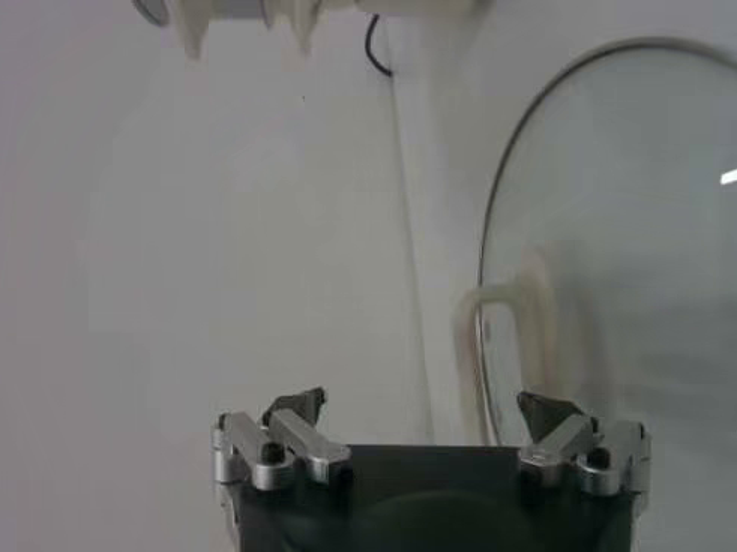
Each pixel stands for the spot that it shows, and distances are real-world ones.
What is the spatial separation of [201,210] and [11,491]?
35.5cm

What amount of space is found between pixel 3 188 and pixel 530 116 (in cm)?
58.1

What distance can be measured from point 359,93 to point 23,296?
448 mm

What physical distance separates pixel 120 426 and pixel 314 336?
0.752ft

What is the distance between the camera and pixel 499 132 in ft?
1.07

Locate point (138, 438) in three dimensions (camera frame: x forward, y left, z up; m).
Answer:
(0.554, 0.250, -0.178)

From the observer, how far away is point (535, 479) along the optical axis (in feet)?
0.49

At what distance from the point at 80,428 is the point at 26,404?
6.2cm

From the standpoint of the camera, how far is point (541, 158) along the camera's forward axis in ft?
0.90

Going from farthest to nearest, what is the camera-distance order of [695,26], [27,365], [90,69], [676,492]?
1. [90,69]
2. [27,365]
3. [676,492]
4. [695,26]

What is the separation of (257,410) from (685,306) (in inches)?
18.76

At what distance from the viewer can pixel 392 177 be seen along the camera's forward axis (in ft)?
1.99

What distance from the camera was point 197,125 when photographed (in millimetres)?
602

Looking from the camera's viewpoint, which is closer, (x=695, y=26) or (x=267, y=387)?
(x=695, y=26)

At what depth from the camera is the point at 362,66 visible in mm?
625

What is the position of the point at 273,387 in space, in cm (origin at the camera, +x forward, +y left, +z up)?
(56.9, 10.6, -12.7)

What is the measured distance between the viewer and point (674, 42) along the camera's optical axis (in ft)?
0.57

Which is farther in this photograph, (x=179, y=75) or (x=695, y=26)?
(x=179, y=75)

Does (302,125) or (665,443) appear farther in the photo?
(302,125)

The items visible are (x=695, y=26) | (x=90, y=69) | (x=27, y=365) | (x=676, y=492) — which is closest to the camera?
(x=695, y=26)

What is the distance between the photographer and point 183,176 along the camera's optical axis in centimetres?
59.3

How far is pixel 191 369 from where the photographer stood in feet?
1.86

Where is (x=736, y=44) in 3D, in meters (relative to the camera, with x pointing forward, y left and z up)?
(0.152, -0.121, 0.076)
